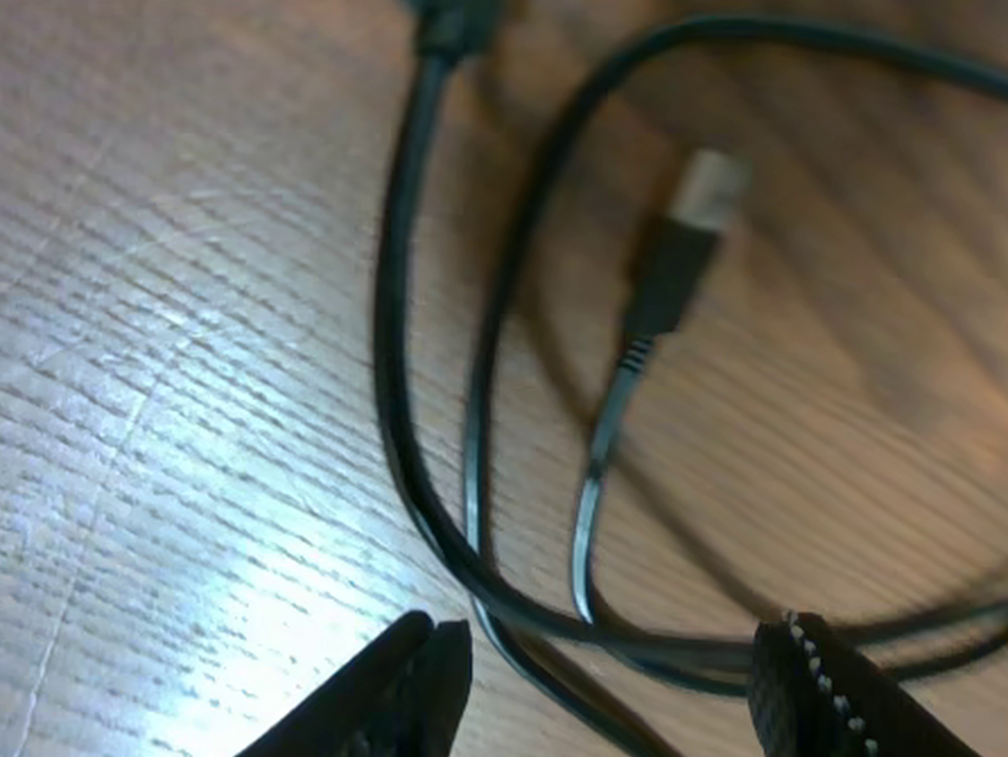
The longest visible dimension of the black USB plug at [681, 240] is 1.5 inches.
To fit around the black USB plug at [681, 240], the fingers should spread 0.5 inches.
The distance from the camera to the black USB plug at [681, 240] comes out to 5.3 inches.
